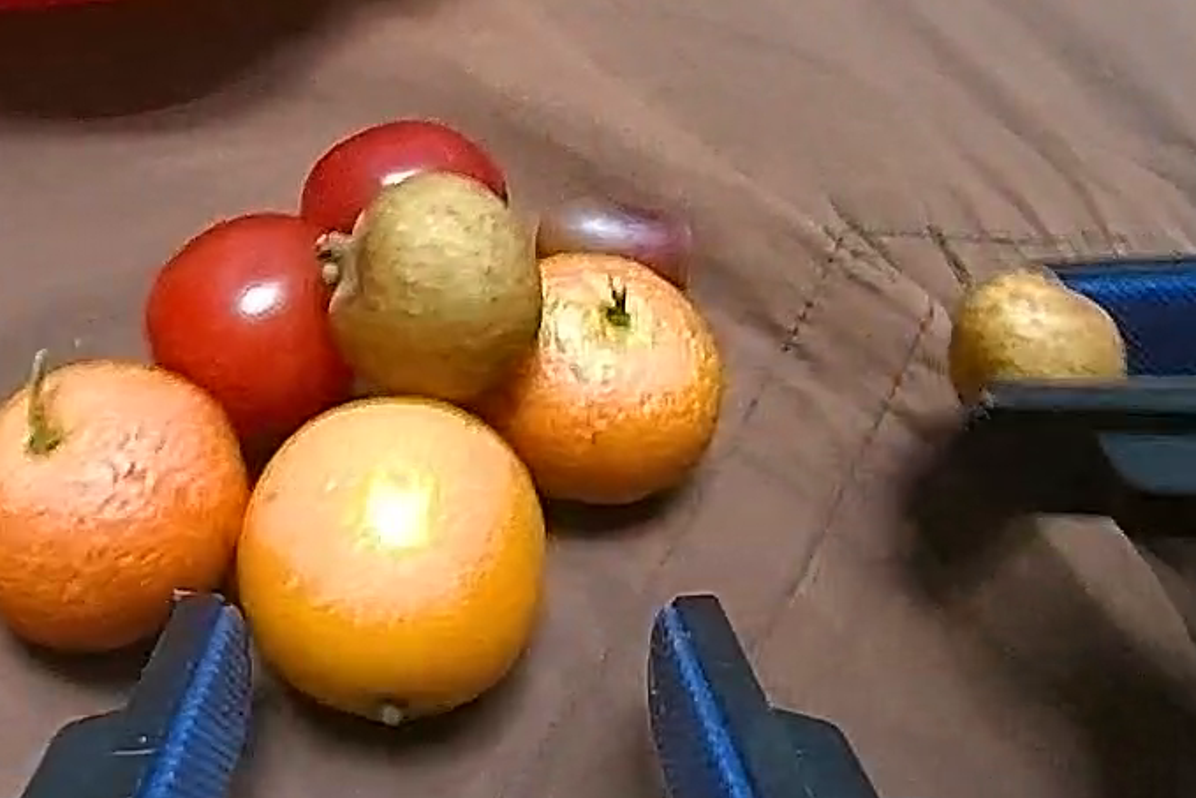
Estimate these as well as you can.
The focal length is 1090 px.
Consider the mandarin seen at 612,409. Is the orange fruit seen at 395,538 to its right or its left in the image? left
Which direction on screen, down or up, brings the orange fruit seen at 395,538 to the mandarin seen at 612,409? up
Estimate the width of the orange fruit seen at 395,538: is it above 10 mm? yes
